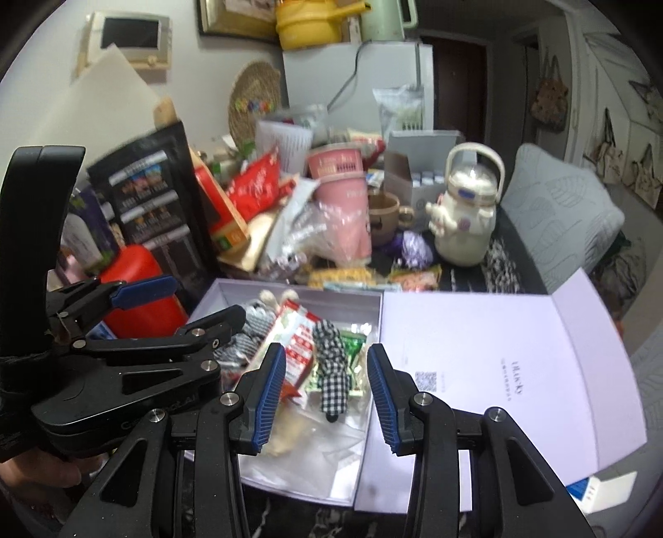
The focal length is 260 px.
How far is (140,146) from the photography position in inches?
8.57

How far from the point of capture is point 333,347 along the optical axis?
233 mm

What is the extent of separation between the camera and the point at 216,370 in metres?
0.09

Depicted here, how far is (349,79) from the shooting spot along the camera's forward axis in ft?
2.11

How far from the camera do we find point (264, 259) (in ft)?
1.17

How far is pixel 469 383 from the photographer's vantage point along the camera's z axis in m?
0.18

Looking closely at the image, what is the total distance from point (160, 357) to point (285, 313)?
18.7cm

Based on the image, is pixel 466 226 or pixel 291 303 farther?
pixel 466 226

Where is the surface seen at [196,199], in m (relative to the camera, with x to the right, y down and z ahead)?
(-0.164, -0.105, 0.281)

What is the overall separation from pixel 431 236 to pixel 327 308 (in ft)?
0.95

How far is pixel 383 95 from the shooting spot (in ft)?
1.27

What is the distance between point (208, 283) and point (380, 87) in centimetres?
78.6

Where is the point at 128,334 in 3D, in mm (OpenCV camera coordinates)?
(-222, 59, 219)

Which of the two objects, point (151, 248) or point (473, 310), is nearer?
point (473, 310)

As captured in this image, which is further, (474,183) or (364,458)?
(474,183)

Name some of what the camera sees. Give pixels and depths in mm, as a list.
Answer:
- checked scrunchie [333, 368]: 222 mm
- long red sachet [298, 343]: 269 mm

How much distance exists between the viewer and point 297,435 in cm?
20.7

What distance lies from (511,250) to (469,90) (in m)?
3.46
